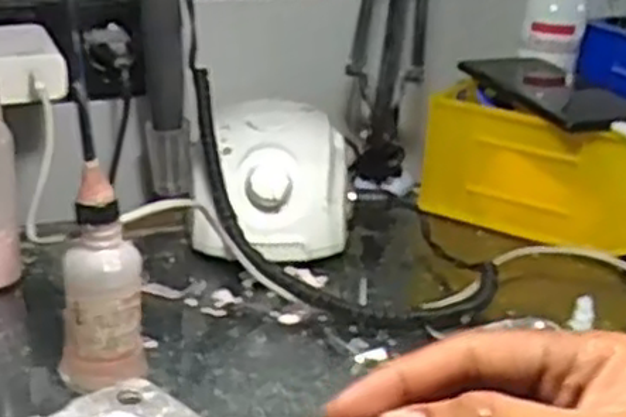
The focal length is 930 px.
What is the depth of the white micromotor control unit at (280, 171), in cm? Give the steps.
Edges: (272, 98), (272, 262)
Physical size ≈ 11.1 cm
Size in the image = 262 - 98 = 164 px
Distance from the camera = focal length · physical size / size in the image = 930 · 11.1 / 164 = 62.9 cm
